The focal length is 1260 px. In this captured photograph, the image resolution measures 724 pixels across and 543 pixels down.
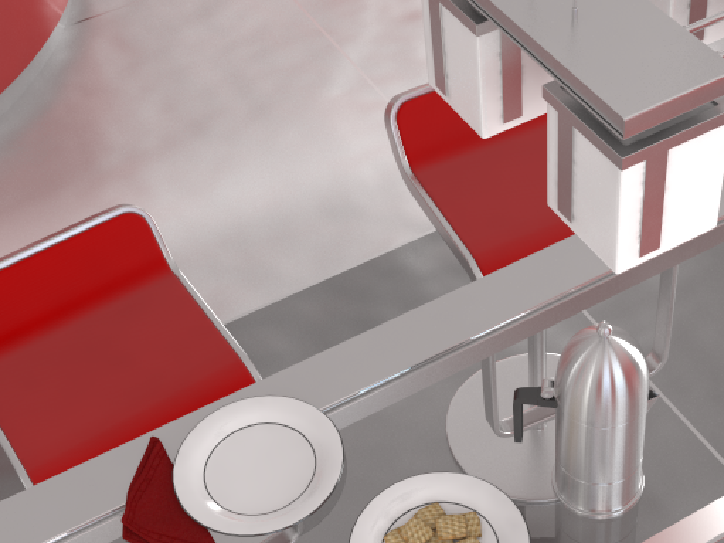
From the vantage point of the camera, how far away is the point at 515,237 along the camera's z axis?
7.24 feet

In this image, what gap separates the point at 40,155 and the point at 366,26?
108cm

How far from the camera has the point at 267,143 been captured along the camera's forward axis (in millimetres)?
3646

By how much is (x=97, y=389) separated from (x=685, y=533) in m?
1.02

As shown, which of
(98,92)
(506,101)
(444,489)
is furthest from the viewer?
(98,92)

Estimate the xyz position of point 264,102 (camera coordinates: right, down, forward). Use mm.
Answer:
(-289, -501, 3782)

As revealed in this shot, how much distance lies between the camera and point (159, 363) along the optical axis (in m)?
2.09

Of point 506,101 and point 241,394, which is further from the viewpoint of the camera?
point 241,394

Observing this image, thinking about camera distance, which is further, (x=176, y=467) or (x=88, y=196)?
(x=88, y=196)

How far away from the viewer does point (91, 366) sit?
2.10m

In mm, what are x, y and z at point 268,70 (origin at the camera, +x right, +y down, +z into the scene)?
(-284, -616, 3896)

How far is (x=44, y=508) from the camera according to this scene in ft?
5.21

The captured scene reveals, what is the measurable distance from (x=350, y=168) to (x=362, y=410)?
1.95m

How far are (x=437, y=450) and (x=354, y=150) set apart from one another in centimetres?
208

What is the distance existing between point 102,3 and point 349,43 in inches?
34.9

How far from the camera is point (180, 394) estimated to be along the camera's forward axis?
204 centimetres

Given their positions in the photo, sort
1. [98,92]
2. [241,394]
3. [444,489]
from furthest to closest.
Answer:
[98,92] > [241,394] > [444,489]

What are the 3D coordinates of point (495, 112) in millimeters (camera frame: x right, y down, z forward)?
(116, -138, 1089)

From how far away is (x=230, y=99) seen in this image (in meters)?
3.81

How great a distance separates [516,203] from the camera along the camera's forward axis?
7.44 ft

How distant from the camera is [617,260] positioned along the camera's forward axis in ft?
3.15

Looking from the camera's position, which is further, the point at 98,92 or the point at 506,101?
the point at 98,92

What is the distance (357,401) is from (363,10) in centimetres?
262
